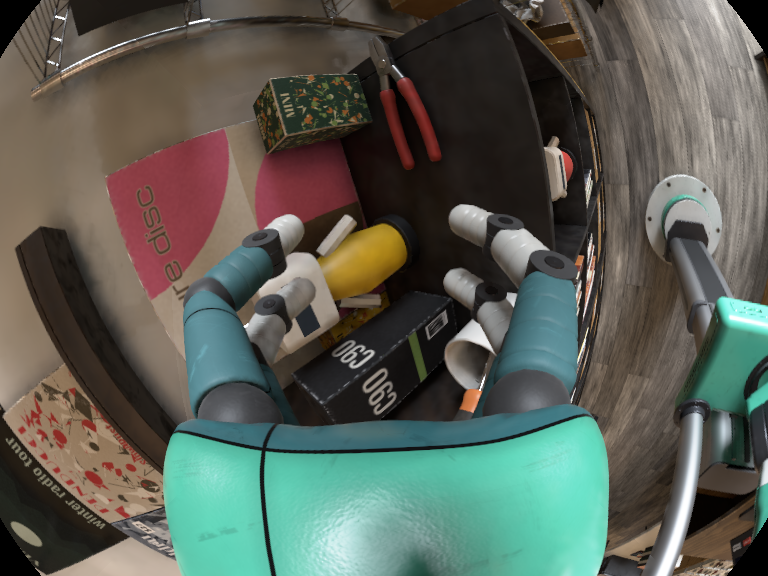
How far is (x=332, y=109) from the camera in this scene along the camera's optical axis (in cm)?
26.5

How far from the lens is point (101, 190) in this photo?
220 millimetres

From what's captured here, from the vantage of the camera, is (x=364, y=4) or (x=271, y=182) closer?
(x=271, y=182)

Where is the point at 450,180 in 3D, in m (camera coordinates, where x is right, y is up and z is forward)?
(0.073, 0.118, 0.274)

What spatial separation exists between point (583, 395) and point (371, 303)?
2.223m

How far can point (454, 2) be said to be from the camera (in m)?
0.365

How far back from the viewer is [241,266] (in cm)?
8.5

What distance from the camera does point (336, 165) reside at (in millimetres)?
369

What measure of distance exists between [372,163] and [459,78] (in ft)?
0.570

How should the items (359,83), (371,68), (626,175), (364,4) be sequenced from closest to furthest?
(371,68)
(359,83)
(364,4)
(626,175)

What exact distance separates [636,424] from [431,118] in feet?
8.384

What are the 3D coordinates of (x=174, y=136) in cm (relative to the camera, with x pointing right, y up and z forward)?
(-32.6, 23.6, 28.3)

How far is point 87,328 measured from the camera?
19.2cm

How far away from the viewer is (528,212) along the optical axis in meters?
0.227

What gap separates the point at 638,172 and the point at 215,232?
5.408ft

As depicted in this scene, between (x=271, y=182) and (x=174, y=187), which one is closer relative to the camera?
(x=174, y=187)

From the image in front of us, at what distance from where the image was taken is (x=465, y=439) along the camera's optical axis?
0.108 feet

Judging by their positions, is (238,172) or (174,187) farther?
(238,172)

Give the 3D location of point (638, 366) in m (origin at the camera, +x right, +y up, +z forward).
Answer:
(1.715, -0.529, 1.186)

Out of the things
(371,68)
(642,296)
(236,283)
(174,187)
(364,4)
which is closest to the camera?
(236,283)

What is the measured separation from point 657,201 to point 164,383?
1.853 meters

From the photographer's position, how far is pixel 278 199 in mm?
322

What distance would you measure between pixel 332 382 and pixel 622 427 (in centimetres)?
253.9
